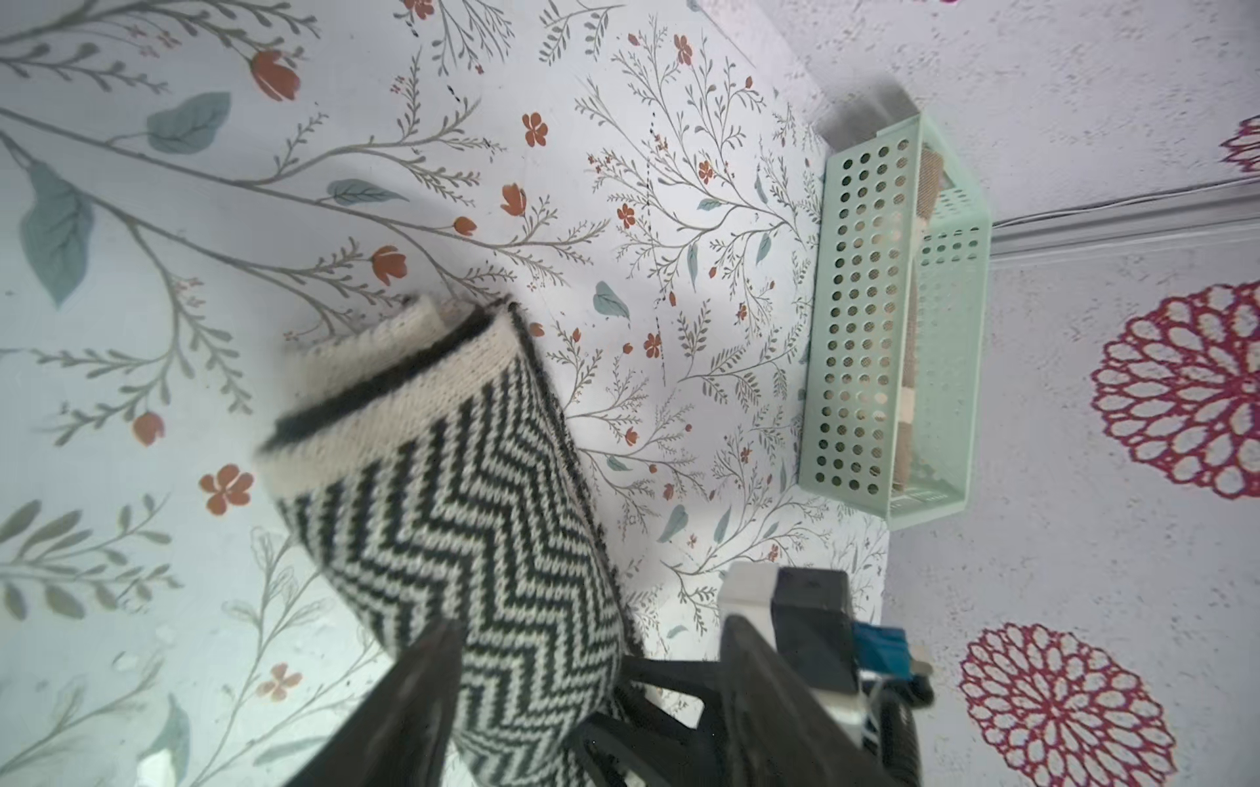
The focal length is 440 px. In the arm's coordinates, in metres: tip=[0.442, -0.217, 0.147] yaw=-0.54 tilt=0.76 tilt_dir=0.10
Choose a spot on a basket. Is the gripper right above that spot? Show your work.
Basket: at (873, 250)
Where the gripper would land: (462, 529)
Error right in the picture ≈ 0.375 m
Error up in the picture ≈ 0.152 m
Picture right, in the arm's axes = (cos(yaw), sin(yaw)) = (cos(-0.54), sin(-0.54)) = (0.858, -0.514)
Picture up, in the arm's axes = (-sin(yaw), cos(yaw)) = (0.514, 0.858)
Move = error right · picture right + error up · picture up = 0.375 · (0.858, -0.514) + 0.152 · (0.514, 0.858) = (0.400, -0.062) m
Goal = tip + move = (0.442, -0.217) + (0.400, -0.062) = (0.842, -0.279) m
Distance to move = √(0.400² + (-0.062)²) = 0.405 m
Lined up (within 0.02 m)? 0.405 ≥ 0.02, so no
